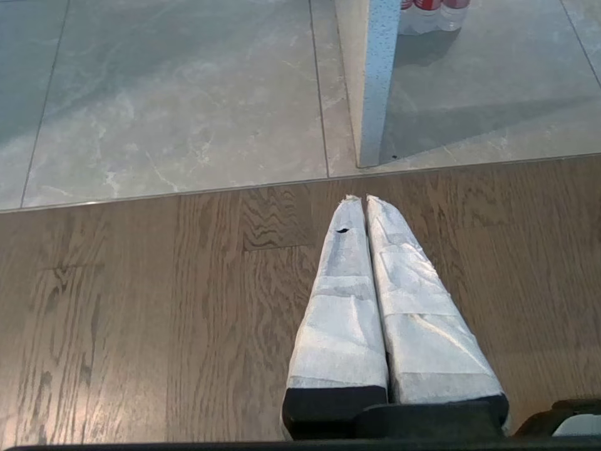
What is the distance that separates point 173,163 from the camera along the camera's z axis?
0.857 meters

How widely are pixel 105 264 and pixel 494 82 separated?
0.886 meters

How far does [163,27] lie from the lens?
40.56 inches

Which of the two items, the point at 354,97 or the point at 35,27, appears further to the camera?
the point at 35,27

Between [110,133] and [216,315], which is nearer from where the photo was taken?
[216,315]

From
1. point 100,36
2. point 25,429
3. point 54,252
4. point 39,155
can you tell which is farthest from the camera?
point 100,36

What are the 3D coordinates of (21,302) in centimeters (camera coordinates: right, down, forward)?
(-50.1, 13.9, 76.1)

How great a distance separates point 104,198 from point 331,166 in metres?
0.455

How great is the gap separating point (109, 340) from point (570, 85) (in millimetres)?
1058

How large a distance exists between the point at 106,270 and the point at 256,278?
27.8 centimetres

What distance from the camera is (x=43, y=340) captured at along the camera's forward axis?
728 mm

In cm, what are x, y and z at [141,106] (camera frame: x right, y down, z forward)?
(-35.0, -26.4, 92.9)

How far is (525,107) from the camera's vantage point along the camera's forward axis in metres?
0.842

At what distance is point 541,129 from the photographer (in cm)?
81.6

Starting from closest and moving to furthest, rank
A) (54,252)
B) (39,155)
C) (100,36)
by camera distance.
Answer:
1. (54,252)
2. (39,155)
3. (100,36)

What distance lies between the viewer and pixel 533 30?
0.930 meters

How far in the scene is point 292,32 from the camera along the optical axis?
990 mm

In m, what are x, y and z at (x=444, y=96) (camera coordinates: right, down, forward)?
(0.314, -0.282, 0.874)

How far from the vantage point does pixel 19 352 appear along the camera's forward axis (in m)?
0.724

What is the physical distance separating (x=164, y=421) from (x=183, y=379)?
0.066 meters

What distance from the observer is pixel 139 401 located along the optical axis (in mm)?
671

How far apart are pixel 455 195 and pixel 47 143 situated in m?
0.856
